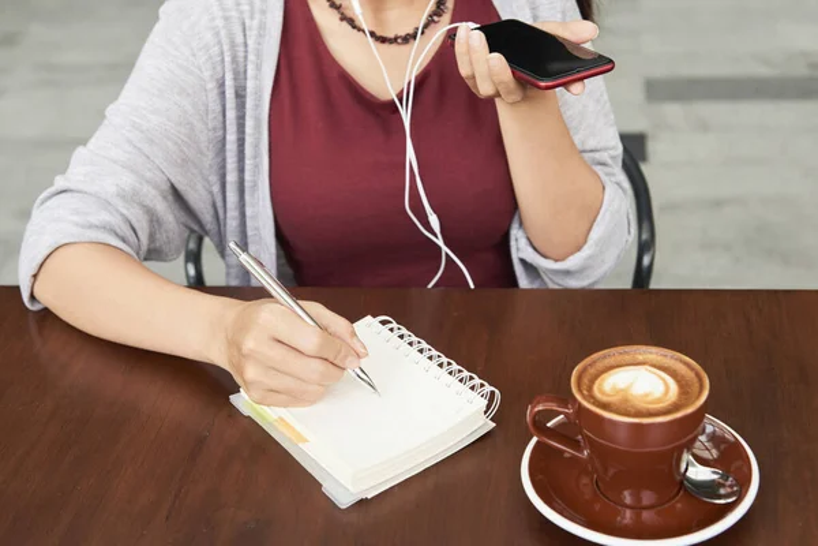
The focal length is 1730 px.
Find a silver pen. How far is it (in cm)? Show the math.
Position in the image: (286, 300)
Opposite edges: (231, 242), (379, 393)
Size in the image = √((379 − 231)² + (393 − 242)²) = 211 px
Actual size ≈ 13.9 cm
Distance = focal length × actual size ÷ size in the image = 1730 × 13.9 ÷ 211 = 114.0 cm
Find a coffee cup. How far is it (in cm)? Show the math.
Position in the image: (630, 421)
Opposite edges: (592, 470), (683, 355)
Size in the image = √((683 − 592)² + (470 − 355)²) = 147 px
Actual size ≈ 8.4 cm
Distance = focal length × actual size ÷ size in the image = 1730 × 8.4 ÷ 147 = 98.9 cm
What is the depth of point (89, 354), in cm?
122.0
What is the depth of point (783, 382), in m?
1.136
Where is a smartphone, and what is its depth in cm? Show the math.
Position in the image: (541, 55)
Opposite edges: (451, 34), (611, 70)
Size in the image = √((611 − 451)² + (70 − 34)²) = 164 px
Actual size ≈ 11.4 cm
Distance = focal length × actual size ÷ size in the image = 1730 × 11.4 ÷ 164 = 120.3 cm
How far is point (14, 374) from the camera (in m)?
1.200
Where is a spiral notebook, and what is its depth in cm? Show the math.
Position in the image: (386, 421)
Opposite edges: (285, 448), (484, 382)
Size in the image = √((484 − 285)² + (448 − 382)²) = 210 px
Actual size ≈ 13.4 cm
Distance = focal length × actual size ÷ size in the image = 1730 × 13.4 ÷ 210 = 110.4 cm
